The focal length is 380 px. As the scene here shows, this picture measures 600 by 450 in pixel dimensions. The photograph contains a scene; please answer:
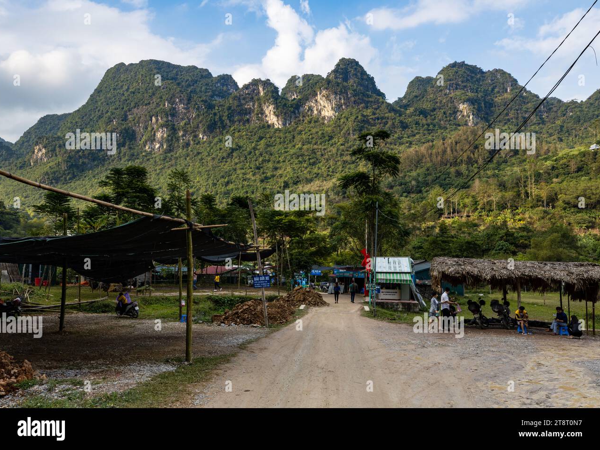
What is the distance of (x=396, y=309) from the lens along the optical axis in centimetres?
2192

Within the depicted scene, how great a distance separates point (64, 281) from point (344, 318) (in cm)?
1106

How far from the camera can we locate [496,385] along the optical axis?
22.2 ft

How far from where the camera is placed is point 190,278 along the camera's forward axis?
8.17 meters

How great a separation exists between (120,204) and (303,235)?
18.7 meters

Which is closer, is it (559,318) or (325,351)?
(325,351)

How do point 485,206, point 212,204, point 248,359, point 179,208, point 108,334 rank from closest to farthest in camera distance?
point 248,359 < point 108,334 < point 179,208 < point 212,204 < point 485,206

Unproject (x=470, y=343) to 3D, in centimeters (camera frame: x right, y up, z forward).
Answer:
(507, -352, 1131)

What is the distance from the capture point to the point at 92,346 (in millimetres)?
10121

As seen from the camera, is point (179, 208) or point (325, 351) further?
point (179, 208)

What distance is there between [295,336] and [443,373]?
554 centimetres

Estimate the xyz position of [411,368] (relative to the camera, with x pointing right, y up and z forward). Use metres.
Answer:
(2.32, -3.01, 7.95)

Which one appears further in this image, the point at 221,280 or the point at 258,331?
the point at 221,280

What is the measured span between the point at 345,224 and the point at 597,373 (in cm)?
2943

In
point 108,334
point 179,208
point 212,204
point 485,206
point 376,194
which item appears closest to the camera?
point 108,334

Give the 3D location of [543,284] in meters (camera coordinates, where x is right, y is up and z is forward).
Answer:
(9.08, -2.20, 14.16)

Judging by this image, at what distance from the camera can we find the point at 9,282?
26.5 metres

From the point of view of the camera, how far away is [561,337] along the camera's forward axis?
1283cm

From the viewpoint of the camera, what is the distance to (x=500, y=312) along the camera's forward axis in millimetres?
14309

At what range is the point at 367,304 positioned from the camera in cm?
2289

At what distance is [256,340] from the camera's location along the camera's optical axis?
37.3 feet
